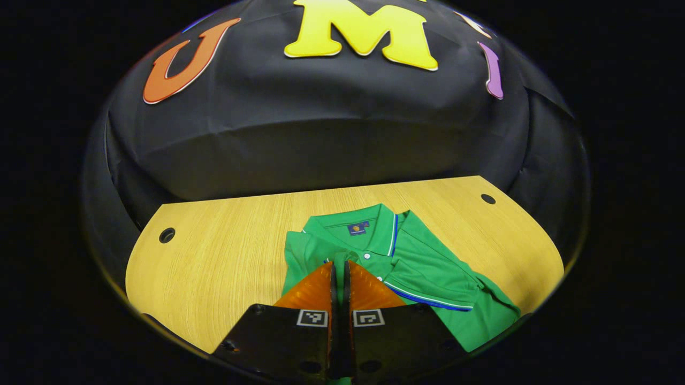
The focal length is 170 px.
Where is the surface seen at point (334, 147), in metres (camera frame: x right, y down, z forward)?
(-0.013, -0.107, 0.323)

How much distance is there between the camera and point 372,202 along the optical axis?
0.336 m

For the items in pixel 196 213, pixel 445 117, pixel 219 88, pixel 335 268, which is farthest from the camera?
pixel 445 117

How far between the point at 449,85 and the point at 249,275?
1.861 feet

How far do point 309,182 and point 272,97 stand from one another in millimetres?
213

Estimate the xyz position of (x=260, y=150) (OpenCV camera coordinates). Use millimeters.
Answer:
(-156, -99, 293)

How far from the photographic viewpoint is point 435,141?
1.177ft

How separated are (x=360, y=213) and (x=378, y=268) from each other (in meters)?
0.121

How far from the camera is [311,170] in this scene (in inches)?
13.69

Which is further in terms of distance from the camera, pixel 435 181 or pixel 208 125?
pixel 435 181

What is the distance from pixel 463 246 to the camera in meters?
0.223

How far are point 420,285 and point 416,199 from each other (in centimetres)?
22.5

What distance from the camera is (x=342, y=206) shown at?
326mm

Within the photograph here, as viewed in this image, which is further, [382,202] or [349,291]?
[382,202]

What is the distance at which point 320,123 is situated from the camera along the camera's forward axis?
284 mm

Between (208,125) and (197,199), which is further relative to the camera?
(197,199)

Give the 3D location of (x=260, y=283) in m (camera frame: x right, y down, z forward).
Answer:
(-0.103, 0.126, 0.172)

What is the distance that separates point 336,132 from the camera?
30.2 centimetres

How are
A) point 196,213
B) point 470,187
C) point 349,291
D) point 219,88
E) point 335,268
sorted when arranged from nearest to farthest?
point 349,291 < point 335,268 < point 219,88 < point 196,213 < point 470,187

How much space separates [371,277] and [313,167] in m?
0.279

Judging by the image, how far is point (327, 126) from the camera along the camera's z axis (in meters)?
0.291

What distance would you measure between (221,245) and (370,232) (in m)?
0.248

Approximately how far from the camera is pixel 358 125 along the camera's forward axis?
300mm
